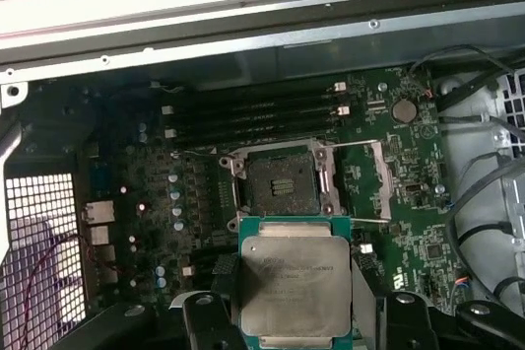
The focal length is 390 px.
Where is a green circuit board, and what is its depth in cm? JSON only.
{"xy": [163, 145], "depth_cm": 34.3}
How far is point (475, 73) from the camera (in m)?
0.357
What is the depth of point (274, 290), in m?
0.157
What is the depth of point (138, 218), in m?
0.339
